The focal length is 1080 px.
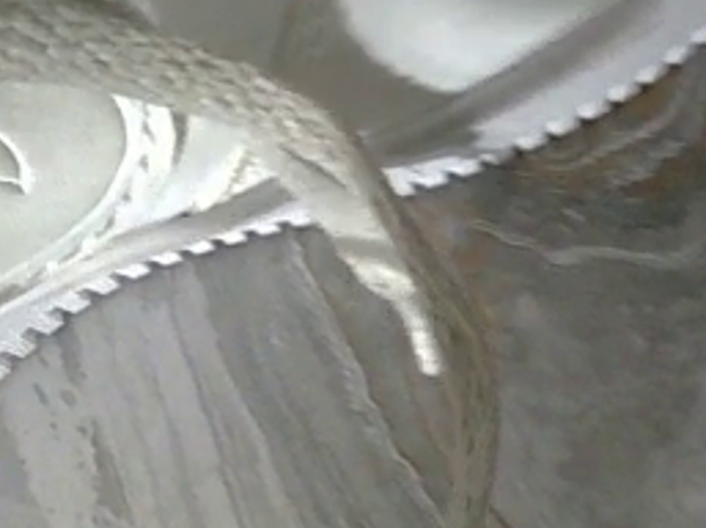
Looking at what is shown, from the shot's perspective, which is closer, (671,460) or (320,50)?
(320,50)

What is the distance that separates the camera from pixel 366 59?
0.109 m

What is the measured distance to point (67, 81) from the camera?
0.254ft

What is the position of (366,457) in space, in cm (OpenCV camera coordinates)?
(0.2, 2.6, 14.4)

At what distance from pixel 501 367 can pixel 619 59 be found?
0.142ft

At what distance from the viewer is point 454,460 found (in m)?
0.141

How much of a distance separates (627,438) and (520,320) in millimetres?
21

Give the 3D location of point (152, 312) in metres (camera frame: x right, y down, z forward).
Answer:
(-0.029, 0.007, 0.152)

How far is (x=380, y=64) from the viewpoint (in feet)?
0.363

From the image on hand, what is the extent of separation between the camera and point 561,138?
0.153 meters

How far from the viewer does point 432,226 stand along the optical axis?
5.97 inches

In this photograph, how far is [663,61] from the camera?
14.9cm

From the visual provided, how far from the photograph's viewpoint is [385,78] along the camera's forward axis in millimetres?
113

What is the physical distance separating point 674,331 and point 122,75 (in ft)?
0.301

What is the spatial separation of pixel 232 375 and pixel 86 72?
7.7 centimetres

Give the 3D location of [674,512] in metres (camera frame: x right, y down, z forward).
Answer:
(0.041, 0.032, 0.138)

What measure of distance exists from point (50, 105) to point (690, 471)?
9.5 cm

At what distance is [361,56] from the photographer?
0.108 m

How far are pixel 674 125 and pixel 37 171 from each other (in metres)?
0.094
